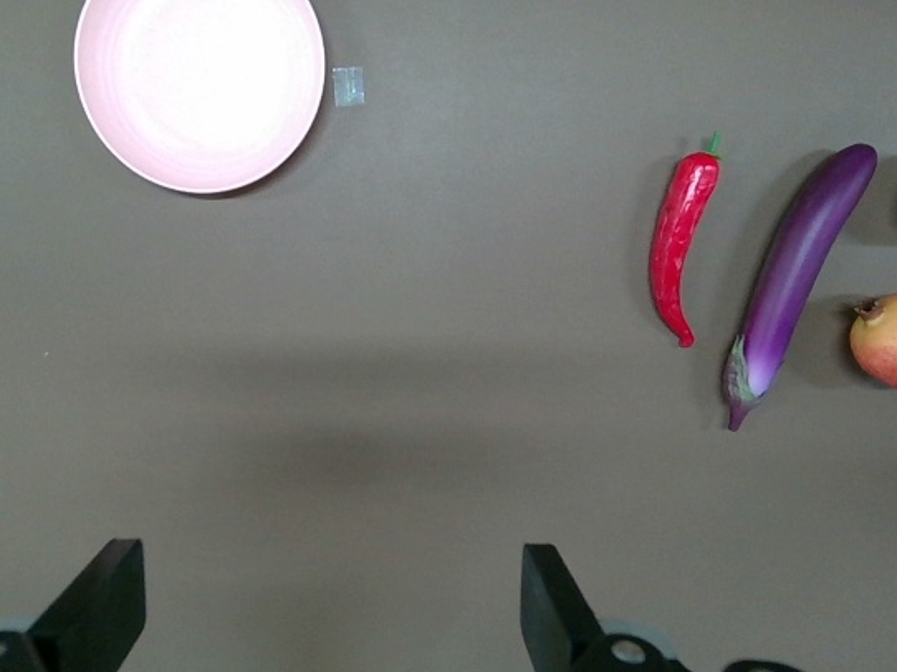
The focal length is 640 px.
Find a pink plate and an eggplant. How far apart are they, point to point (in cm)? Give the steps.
Pink plate: pixel (199, 40), depth ≈ 50.7 cm
Eggplant: pixel (810, 227), depth ≈ 49.8 cm
Difference in the image plane ≈ 50.3 cm
Depth difference = 50.7 − 49.8 = 0.9 cm
Straight-line distance = √(difference in the image plane² + depth difference²) = √(50.3² + 0.9²) = 50.3 cm
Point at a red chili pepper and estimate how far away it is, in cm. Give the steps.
Pixel: (695, 174)
Edge pixels: (668, 326), (693, 152)
Size in the image = √((693 − 668)² + (326 − 152)²) = 176 px
Actual size ≈ 14.1 cm
Distance from the camera = focal length × actual size / size in the image = 640 × 14.1 / 176 = 51.3 cm
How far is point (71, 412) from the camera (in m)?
0.558
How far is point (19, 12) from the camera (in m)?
0.512
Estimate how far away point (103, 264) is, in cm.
54.0
